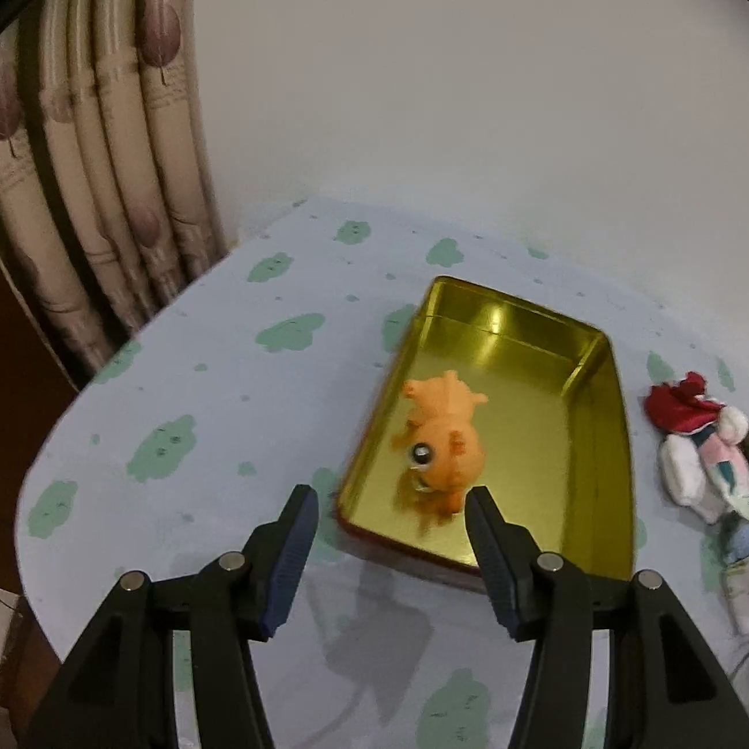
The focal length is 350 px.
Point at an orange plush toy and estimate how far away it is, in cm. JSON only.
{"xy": [446, 453], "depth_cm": 19.0}
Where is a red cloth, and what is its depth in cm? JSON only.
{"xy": [679, 409], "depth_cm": 26.0}
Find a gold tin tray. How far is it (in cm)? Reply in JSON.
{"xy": [551, 425], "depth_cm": 27.6}
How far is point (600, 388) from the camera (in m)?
0.277
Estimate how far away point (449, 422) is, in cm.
20.0
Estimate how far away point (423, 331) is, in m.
0.315
